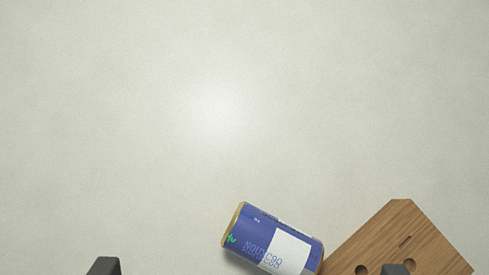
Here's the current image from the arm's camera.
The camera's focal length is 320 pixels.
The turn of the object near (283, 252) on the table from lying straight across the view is 27 deg.
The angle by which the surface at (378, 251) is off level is 0 deg.
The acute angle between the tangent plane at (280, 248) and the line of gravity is 87 deg.
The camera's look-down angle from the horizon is 79 deg.
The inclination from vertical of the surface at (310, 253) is 65 deg.
